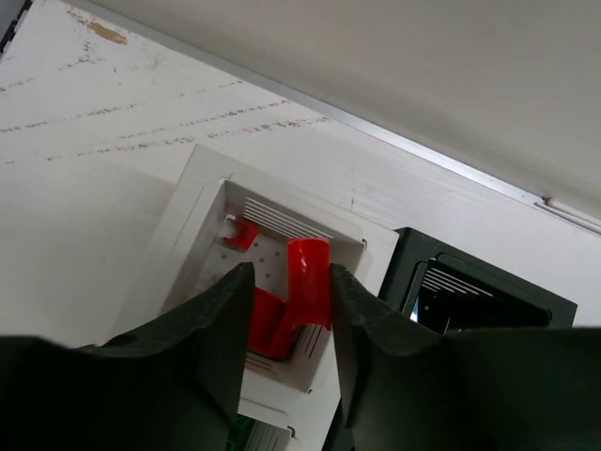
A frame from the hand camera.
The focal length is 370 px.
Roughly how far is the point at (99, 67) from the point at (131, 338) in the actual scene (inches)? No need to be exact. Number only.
11
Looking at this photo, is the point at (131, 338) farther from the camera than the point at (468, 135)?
No
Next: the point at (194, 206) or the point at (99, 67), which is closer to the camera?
point at (194, 206)
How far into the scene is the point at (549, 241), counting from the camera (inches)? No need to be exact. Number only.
14
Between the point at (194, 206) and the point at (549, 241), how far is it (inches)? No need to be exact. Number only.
13
